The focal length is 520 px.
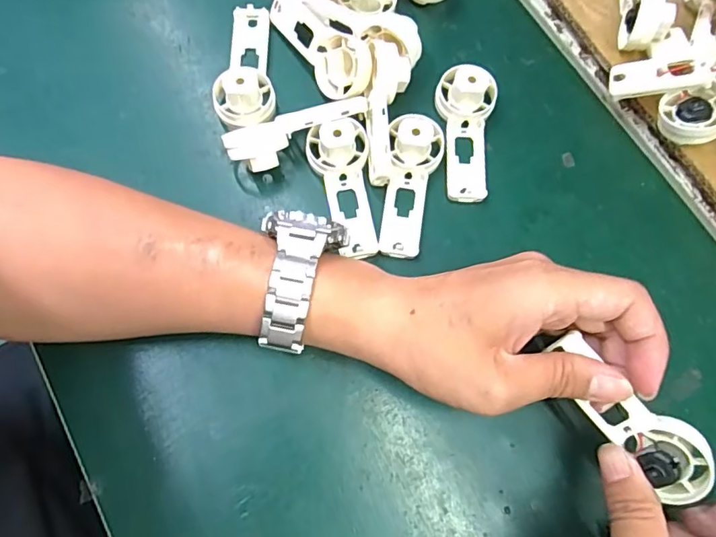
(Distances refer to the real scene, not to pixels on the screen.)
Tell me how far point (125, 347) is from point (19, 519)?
0.360 ft

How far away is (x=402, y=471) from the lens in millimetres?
291

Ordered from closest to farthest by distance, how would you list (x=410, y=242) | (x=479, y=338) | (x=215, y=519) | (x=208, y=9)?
(x=479, y=338) → (x=215, y=519) → (x=410, y=242) → (x=208, y=9)

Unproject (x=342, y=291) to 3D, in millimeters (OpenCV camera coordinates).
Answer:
(-8, 11, 261)

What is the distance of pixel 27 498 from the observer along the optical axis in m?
0.30

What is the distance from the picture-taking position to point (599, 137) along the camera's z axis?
0.36 metres

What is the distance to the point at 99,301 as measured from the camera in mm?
257

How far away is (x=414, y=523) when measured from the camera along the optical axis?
0.928ft

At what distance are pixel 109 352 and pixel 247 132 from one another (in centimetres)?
15.5

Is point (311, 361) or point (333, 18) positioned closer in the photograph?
point (311, 361)

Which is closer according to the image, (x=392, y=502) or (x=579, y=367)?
(x=579, y=367)

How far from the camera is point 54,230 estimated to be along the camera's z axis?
24.8 centimetres

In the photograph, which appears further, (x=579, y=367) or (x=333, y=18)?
(x=333, y=18)

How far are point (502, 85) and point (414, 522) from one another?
283 mm

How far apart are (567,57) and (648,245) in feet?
0.49

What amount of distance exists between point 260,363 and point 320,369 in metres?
0.04

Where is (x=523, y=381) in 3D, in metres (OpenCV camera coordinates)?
(0.075, 0.052, 0.238)

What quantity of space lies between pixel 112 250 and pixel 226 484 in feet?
0.46

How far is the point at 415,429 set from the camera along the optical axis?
0.30 m

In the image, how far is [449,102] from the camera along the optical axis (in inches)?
13.71

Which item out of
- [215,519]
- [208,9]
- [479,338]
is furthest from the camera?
[208,9]

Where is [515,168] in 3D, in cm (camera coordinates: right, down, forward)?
(10.5, -6.6, 34.8)

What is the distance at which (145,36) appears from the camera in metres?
0.38
